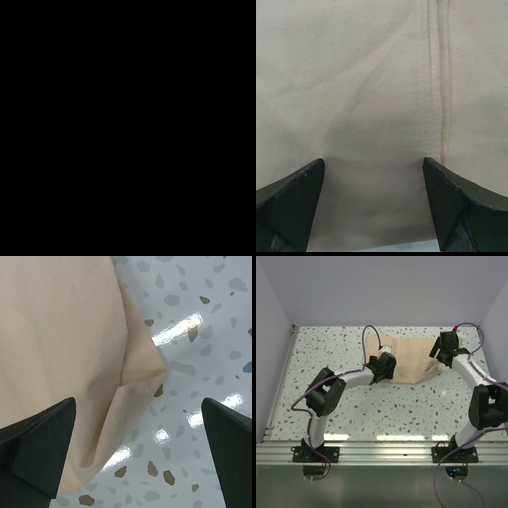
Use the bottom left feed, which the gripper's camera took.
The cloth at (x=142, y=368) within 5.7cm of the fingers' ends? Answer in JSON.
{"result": false}
